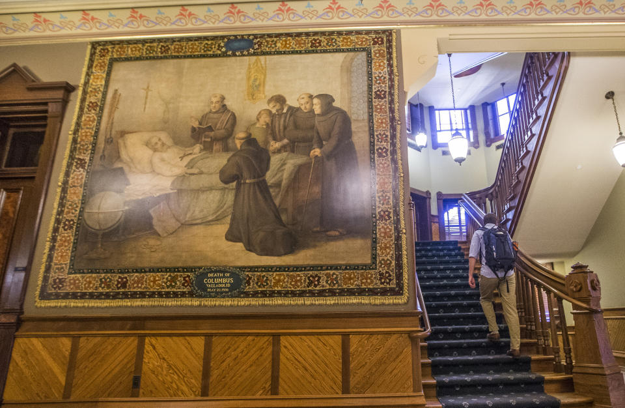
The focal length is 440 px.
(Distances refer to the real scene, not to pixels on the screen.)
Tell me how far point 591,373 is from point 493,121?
9.09 metres

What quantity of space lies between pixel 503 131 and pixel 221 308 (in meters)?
9.96

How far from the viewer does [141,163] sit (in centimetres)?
484

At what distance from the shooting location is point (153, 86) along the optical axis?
5.14 m

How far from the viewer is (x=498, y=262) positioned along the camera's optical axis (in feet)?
15.5

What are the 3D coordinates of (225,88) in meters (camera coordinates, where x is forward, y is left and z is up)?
(5.05, 1.00, 1.33)

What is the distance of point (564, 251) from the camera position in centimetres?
830

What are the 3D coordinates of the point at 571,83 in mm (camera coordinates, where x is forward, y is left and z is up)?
(5832, -3437, 1595)

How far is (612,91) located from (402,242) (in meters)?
4.09

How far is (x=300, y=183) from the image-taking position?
461 cm

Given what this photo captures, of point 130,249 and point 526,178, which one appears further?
point 526,178

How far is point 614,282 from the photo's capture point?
7.37 meters

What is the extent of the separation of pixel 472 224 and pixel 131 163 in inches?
238

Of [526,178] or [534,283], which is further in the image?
[526,178]

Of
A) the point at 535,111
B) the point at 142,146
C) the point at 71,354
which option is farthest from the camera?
the point at 535,111

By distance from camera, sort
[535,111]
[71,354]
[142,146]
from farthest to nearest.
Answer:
[535,111]
[142,146]
[71,354]

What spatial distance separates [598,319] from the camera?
4230 millimetres

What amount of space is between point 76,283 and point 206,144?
194 cm

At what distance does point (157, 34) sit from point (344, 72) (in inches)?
92.3

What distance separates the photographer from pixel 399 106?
4.80 meters

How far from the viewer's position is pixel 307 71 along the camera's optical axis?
5.01 m

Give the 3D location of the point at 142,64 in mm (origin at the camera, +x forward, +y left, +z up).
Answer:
(5242, 2025, 1659)

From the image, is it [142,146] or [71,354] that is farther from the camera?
[142,146]
